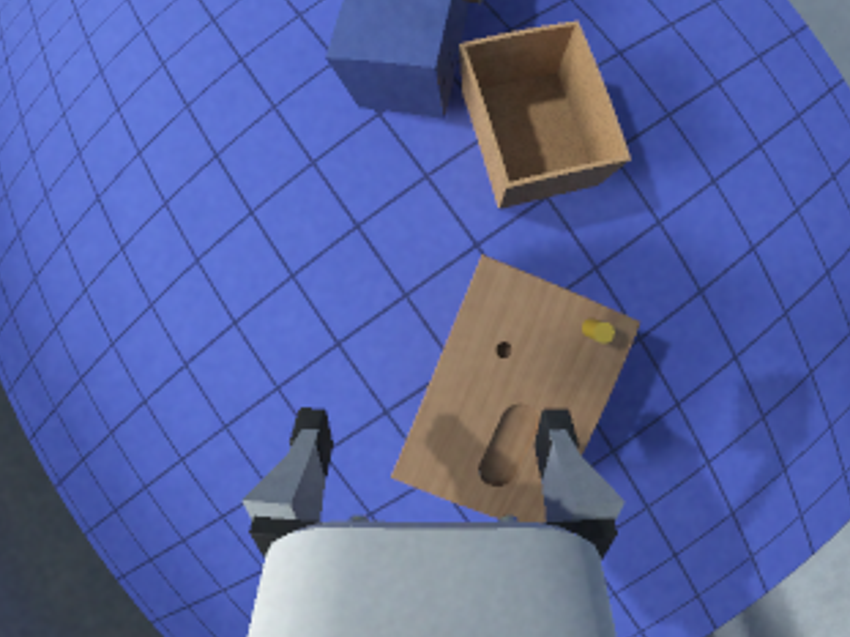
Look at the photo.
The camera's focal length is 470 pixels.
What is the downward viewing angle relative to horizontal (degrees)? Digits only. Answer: 83
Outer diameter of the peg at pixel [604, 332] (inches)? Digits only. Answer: 0.3
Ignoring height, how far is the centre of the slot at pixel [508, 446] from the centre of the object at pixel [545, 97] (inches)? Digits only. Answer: 6.5
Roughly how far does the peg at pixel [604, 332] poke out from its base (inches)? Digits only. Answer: 0.9
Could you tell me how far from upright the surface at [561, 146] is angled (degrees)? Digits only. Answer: 90
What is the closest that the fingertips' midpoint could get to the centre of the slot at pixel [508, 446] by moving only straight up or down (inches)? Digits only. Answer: 1.5
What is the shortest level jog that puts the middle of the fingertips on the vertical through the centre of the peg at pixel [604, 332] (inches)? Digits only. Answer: 2.8
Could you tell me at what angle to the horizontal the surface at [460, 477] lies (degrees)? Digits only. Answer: 0
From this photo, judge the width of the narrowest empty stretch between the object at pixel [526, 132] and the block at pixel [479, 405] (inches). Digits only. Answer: 1.3
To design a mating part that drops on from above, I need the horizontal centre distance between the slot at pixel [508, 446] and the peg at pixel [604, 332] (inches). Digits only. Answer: 2.6
